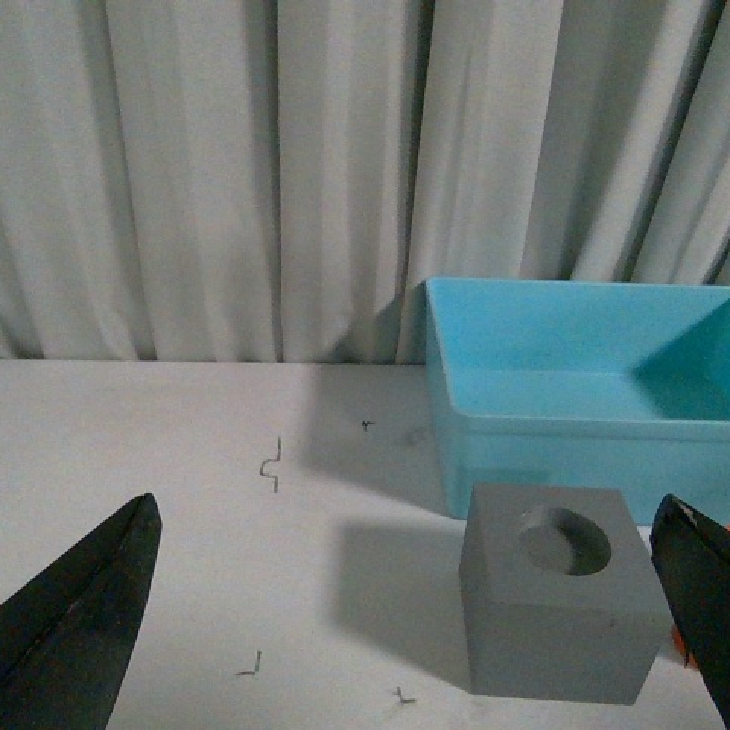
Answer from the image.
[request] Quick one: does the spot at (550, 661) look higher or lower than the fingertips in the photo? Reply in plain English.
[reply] The spot at (550, 661) is lower in the photo.
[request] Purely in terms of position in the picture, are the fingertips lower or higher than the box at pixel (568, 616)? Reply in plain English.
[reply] In the picture, the fingertips appear higher than the box at pixel (568, 616).
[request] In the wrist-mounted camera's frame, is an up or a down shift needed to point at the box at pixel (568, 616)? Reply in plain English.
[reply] The gripper should go down.
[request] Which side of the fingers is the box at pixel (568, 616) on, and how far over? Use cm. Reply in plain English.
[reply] Probably 10.5 centimeters to the right.
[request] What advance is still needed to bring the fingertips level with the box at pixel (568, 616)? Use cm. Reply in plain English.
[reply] Roughly 12.1 centimeters ahead of the tips.
